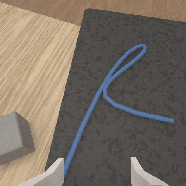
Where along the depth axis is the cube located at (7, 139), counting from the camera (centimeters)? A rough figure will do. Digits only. 16
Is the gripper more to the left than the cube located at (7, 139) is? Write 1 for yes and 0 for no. 0
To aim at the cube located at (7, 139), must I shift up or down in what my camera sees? up
